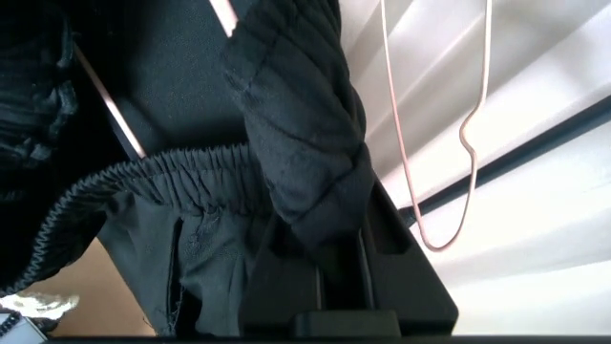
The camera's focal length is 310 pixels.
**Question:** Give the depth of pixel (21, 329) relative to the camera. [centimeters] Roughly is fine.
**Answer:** 68 centimeters.

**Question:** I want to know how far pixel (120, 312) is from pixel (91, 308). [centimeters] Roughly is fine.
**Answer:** 9 centimeters.

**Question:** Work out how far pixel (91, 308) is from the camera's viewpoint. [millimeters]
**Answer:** 942 millimeters.

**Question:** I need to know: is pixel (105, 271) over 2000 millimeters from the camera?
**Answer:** No.

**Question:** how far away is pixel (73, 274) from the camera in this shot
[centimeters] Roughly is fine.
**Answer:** 99 centimeters.

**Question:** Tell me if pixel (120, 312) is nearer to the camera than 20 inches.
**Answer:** No.

